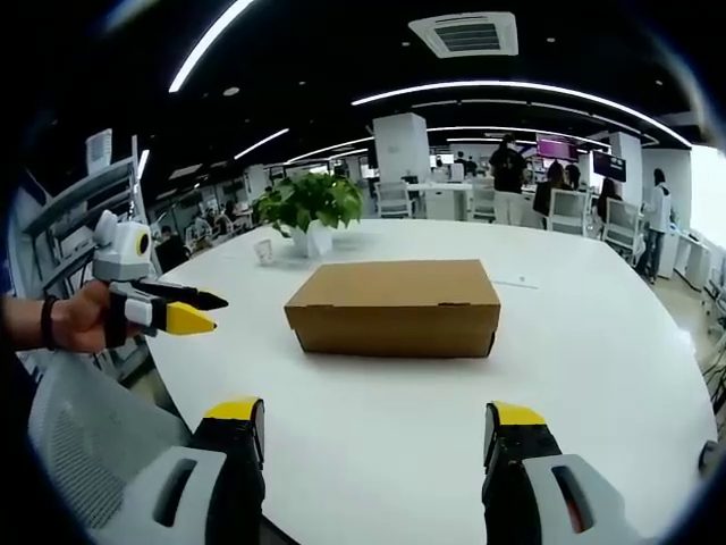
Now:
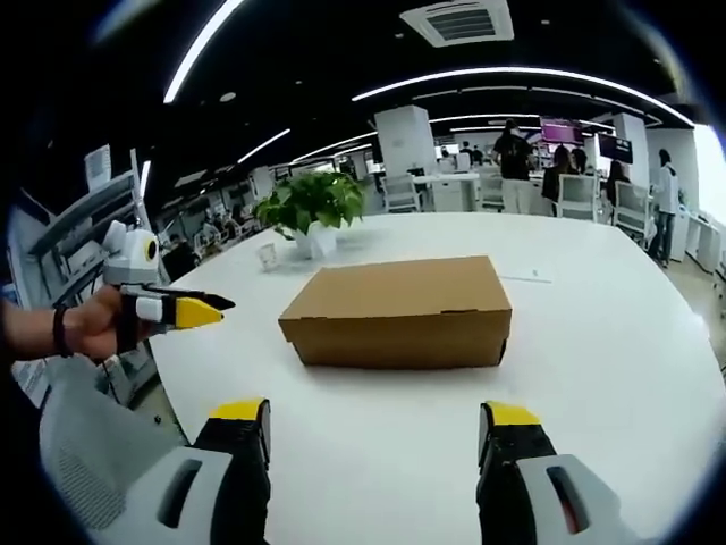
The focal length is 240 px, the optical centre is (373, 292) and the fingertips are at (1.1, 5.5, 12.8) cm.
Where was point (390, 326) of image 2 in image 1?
[391, 315]
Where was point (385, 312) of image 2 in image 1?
[387, 303]
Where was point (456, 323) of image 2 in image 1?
[450, 315]
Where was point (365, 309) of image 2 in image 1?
[368, 299]
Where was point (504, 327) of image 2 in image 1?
[493, 321]
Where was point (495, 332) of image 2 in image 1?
[485, 325]
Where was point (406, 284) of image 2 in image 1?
[405, 280]
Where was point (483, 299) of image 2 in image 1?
[475, 296]
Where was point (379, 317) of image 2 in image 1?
[381, 307]
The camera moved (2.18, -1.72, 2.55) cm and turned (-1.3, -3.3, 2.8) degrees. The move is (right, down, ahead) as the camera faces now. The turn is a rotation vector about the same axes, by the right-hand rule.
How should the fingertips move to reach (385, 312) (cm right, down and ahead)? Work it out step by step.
In image 1: (387, 303)
Lens distortion: small
With the camera's turn undone = (387, 303) rotated by (1.3, 3.3, -2.8) degrees = (401, 297)
Disparity in x = 401 − 385 = 16 px
Pixels from centre = 401 − 373 = 28 px
Depth = (focal length × move right − pixels from centre × move ahead) ÷ disparity = (240 × 2.18 − 28 × 2.55) ÷ 16 = (523.2 − 71.4) ÷ 16 = 451.8 ÷ 16 = 28.2 cm
Right of the camera = (x − centre x) × depth ÷ focal length = (385 − 373) × 28.2 ÷ 240 = 1.4 cm
Down from the camera = (y − centre y) × depth ÷ focal length = (312 − 292) × 28.2 ÷ 240 = 2.4 cm
Offset = (right, down, depth) − fingertips = (1.4, 2.4, 28.2) − (1.1, 5.5, 12.8) = (0.3, -3.1, 15.4) cm
Between the fingers? no
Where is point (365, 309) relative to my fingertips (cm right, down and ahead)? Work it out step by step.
In image 1: (368, 299)
Lens distortion: small
With the camera's turn undone = (368, 299) rotated by (1.3, 3.3, -2.8) degrees = (382, 293)
Disparity in x = 382 − 365 = 17 px
Pixels from centre = 382 − 373 = 9 px
Depth = (focal length × move right − pixels from centre × move ahead) ÷ disparity = (240 × 2.18 − 9 × 2.55) ÷ 17 = (523.2 − 22.95) ÷ 17 = 500.25 ÷ 17 = 29.4 cm
Right of the camera = (x − centre x) × depth ÷ focal length = (365 − 373) × 29.4 ÷ 240 = -1.0 cm
Down from the camera = (y − centre y) × depth ÷ focal length = (309 − 292) × 29.4 ÷ 240 = 2.1 cm
Offset = (right, down, depth) − fingertips = (-1.0, 2.1, 29.4) − (1.1, 5.5, 12.8) = (-2.1, -3.4, 16.6) cm
Between the fingers? no
